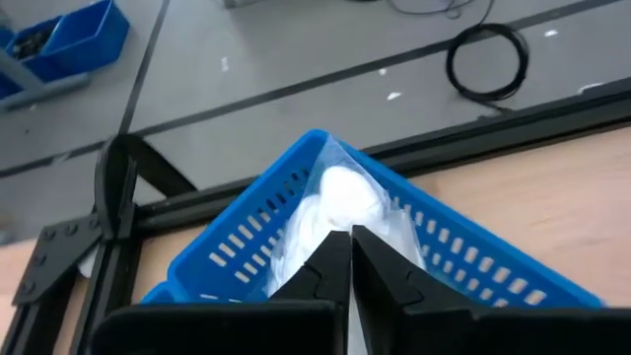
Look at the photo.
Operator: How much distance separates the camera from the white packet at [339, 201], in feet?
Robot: 0.5 ft.
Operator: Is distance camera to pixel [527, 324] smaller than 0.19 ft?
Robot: Yep.
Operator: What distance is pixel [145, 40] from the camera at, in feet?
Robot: 7.3 ft.
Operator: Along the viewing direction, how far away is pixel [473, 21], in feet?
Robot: 5.0 ft.
